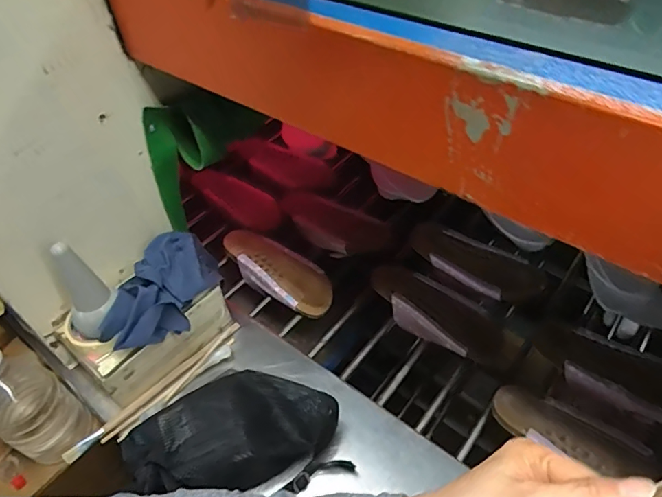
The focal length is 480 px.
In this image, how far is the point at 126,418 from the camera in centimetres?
64.2

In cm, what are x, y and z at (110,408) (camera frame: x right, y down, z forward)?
(-33.5, 24.3, 72.5)

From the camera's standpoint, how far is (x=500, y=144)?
309 mm

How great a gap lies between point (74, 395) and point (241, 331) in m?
0.265

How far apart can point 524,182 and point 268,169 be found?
88.0 centimetres

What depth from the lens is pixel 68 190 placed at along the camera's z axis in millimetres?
581

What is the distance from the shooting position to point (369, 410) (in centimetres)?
63.5

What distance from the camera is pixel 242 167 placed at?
1.135 meters

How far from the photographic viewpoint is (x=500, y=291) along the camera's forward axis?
0.792 metres

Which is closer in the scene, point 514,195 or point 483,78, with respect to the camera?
point 483,78

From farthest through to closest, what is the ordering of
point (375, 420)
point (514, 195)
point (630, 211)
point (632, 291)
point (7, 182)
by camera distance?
point (632, 291), point (375, 420), point (7, 182), point (514, 195), point (630, 211)

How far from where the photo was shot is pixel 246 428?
0.545m

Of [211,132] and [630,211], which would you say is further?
[211,132]

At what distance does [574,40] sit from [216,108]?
429mm

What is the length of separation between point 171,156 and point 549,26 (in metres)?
0.498

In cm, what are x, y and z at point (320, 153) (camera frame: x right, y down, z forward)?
(-2.3, -20.9, 105.2)

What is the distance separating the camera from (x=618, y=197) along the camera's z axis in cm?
27.9

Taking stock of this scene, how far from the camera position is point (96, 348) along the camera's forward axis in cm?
59.6

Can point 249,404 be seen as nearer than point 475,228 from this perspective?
Yes

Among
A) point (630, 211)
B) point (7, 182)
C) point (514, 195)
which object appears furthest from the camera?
point (7, 182)

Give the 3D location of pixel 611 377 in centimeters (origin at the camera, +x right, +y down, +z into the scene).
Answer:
(39.5, 18.2, 67.3)

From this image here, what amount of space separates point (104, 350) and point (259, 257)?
0.302 metres

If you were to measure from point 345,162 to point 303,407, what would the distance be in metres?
0.657
